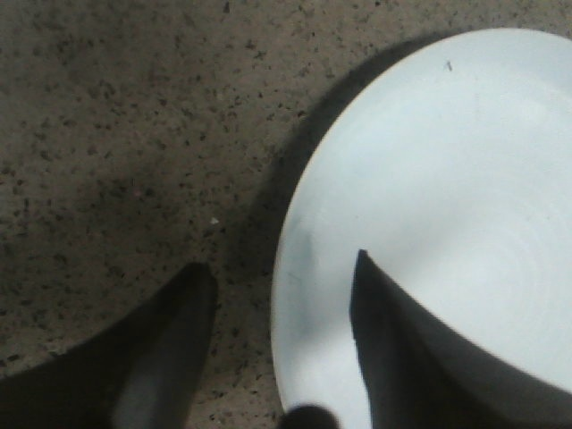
[request] Is the separation between the point at 379,332 and the camera under 2.9 inches? (yes/no)
[reply] No
[request] What distance separates the point at 302,329 from the camera? Report lengths in inches. Reply in plain English.
[reply] Close to 5.7 inches.
[request] Find the distance between the point at 365,268 and the camera. Report lengths in inches. Reply in plain English.
[reply] Its depth is about 4.7 inches.
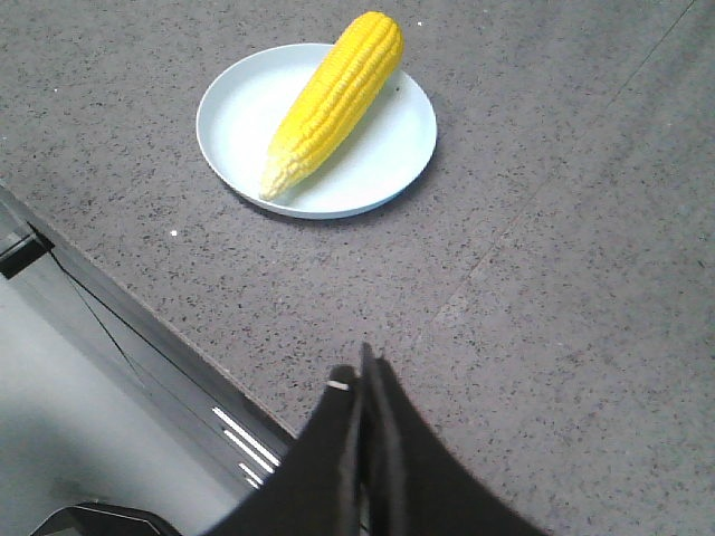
[request] Is the separation between the point at 202,363 and the camera under 27 inches? (yes/no)
[reply] Yes
[request] What distance separates the point at 184,246 from the camera? Report lengths in inches. Reply in plain English.
[reply] Close to 14.8 inches.
[request] Find the distance between the point at 479,96 and the camera. Report lengths in inches. Reply in plain English.
[reply] Its depth is about 19.1 inches.
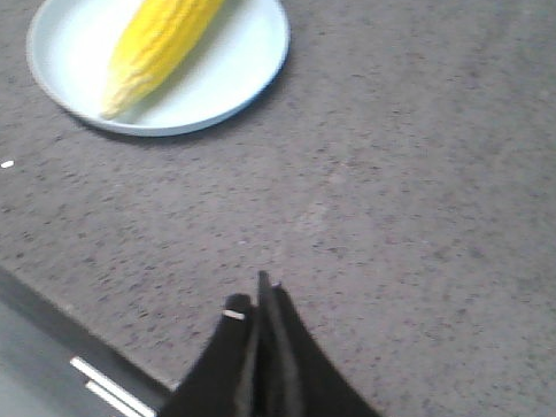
[request] Is the separation between the point at 314,207 and the camera under 7 inches? (yes/no)
[reply] No
[request] What distance separates the point at 287,225 from the camera? Report lengths in inches. Reply in plain English.
[reply] Close to 13.8 inches.
[request] Find the distance between the point at 14,276 and the camera. Report lengths in inches. Reply in plain English.
[reply] Its depth is about 12.4 inches.
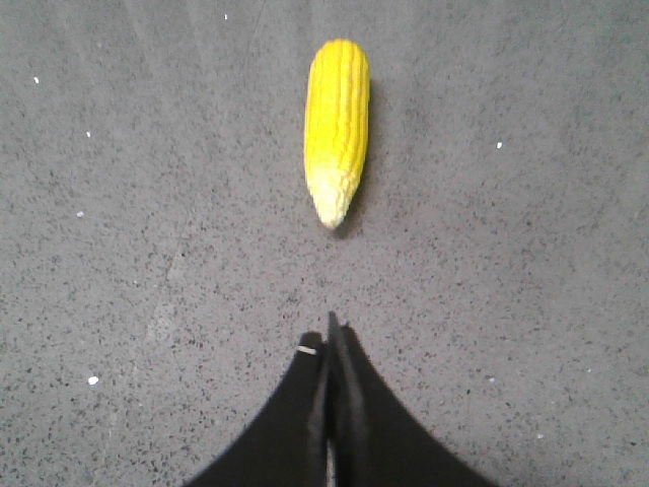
[request] Is the separation between the point at 501,467 and the camera under 5 inches? (yes/no)
[reply] No
[request] What distance separates the point at 644,262 from the camera? Report lengths in inches. Reply in plain English.
[reply] Close to 12.6 inches.
[request] Find the distance between the point at 98,254 and the camera. Report lengths in inches. Reply in plain English.
[reply] Its depth is about 13.3 inches.
